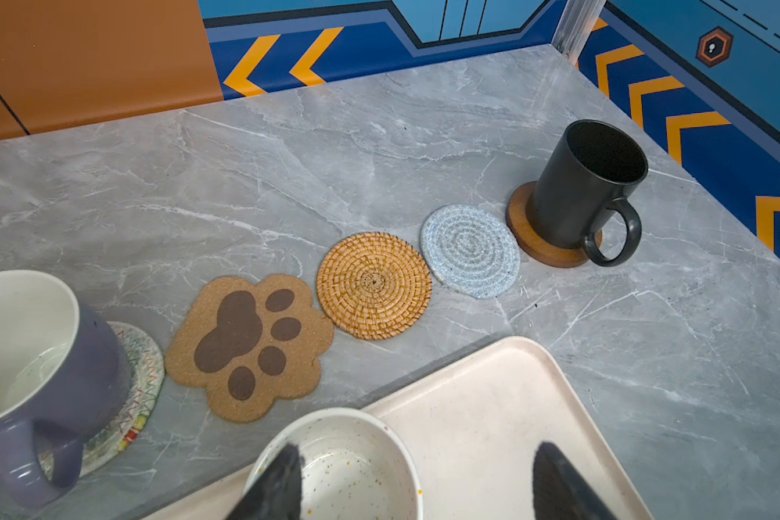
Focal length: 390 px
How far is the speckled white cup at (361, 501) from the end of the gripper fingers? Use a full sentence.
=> From the end effector fingertips to the speckled white cup at (361, 501) it is 21.6cm.
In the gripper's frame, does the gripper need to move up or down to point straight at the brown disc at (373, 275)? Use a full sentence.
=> For pointing at the brown disc at (373, 275), the required vertical shift in the end effector's frame is down.
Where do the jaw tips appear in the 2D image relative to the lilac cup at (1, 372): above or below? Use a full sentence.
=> In the 2D image, the jaw tips are below the lilac cup at (1, 372).
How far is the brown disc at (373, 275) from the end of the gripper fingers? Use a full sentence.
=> From the end effector fingertips to the brown disc at (373, 275) it is 28.2cm.
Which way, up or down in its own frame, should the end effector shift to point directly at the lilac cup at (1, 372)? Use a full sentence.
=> In the gripper frame, the vertical direction toward the lilac cup at (1, 372) is down.
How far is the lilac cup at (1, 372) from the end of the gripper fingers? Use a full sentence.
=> From the end effector fingertips to the lilac cup at (1, 372) it is 33.1cm.
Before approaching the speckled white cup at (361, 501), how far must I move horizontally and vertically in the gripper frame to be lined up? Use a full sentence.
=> To center the speckled white cup at (361, 501) on the tool axis, the gripper moves 3.8cm left and 18.4cm down.
